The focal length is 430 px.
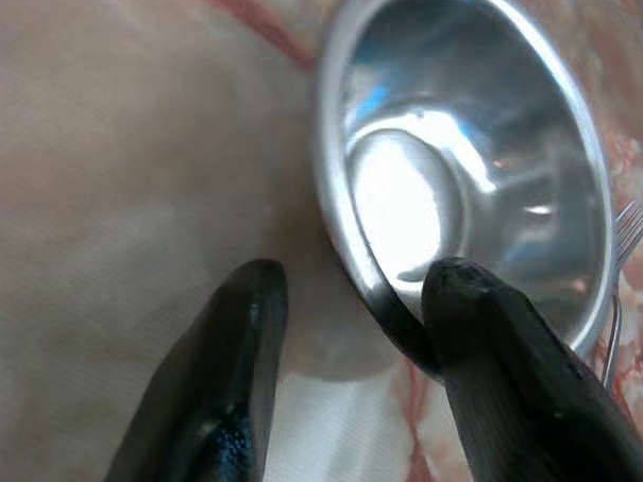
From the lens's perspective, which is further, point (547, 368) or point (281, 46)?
point (281, 46)

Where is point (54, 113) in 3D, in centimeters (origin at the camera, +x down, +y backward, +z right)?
(-3.0, -10.0, -6.2)

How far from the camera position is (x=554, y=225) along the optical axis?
0.15 metres

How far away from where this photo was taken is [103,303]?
0.09 m

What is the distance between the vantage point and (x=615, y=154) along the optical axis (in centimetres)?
26.5

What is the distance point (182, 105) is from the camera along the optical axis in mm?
116

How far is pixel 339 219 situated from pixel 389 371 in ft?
0.21

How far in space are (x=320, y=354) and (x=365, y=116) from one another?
8.0 centimetres

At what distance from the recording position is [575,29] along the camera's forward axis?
278 millimetres

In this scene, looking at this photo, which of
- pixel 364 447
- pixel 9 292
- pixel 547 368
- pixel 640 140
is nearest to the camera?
pixel 547 368

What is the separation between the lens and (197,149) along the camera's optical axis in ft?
0.38

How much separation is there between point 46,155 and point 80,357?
4.6 centimetres

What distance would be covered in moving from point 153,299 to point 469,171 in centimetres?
11.9

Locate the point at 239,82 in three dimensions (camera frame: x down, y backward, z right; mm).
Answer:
(-47, -128, -24)

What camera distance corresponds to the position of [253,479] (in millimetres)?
66

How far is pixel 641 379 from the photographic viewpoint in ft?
0.70

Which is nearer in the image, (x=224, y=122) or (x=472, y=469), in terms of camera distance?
(x=472, y=469)

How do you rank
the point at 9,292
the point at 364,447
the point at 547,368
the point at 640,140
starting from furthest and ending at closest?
the point at 640,140
the point at 364,447
the point at 9,292
the point at 547,368

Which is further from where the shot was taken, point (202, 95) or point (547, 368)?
point (202, 95)

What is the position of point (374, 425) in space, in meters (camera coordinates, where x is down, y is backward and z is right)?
(0.054, -0.123, 0.015)

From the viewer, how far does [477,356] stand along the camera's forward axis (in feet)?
0.23

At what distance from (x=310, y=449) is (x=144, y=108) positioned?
9.8 centimetres
